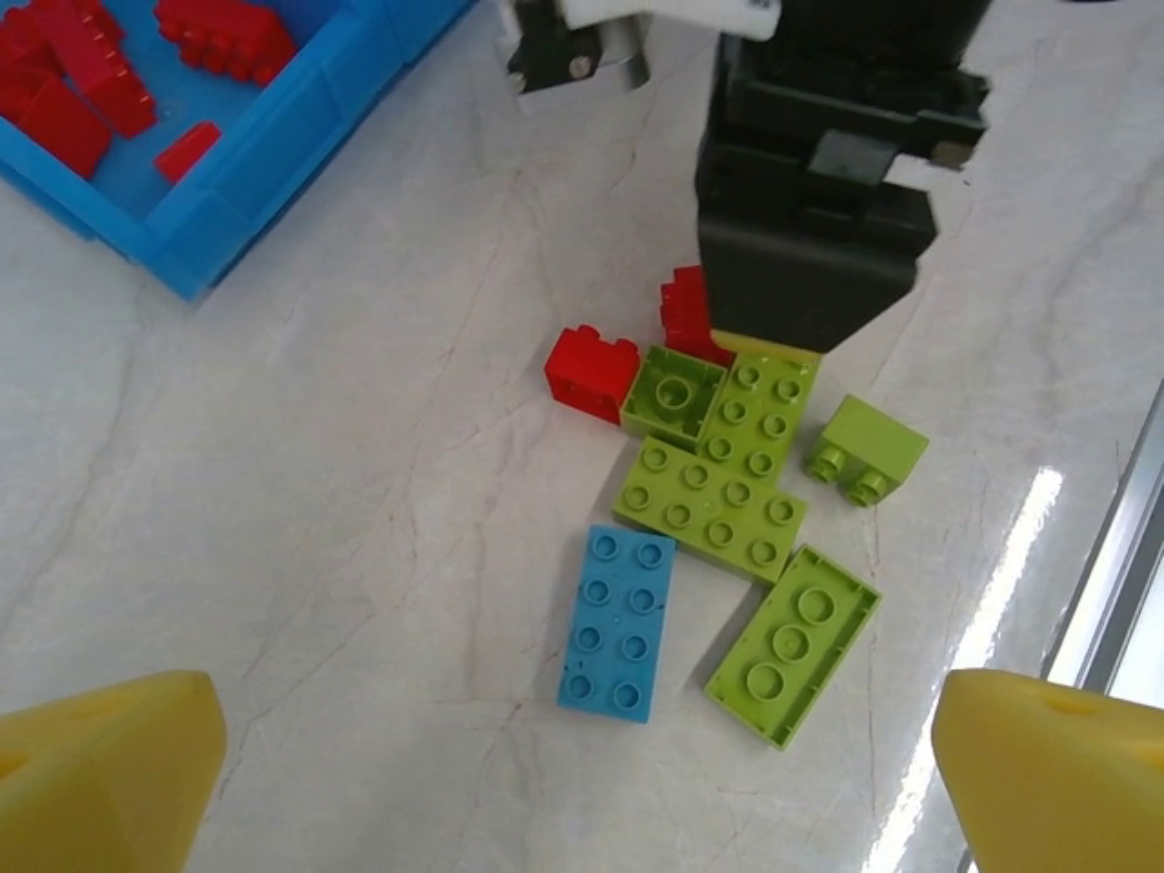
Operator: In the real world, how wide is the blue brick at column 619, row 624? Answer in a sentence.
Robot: The blue brick at column 619, row 624 has a width of 32 millimeters.
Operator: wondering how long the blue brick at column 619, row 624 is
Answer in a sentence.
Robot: The longest visible dimension of the blue brick at column 619, row 624 is 63 millimeters.
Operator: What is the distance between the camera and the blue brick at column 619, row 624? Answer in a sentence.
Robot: From the lens, the blue brick at column 619, row 624 is about 247 millimeters away.
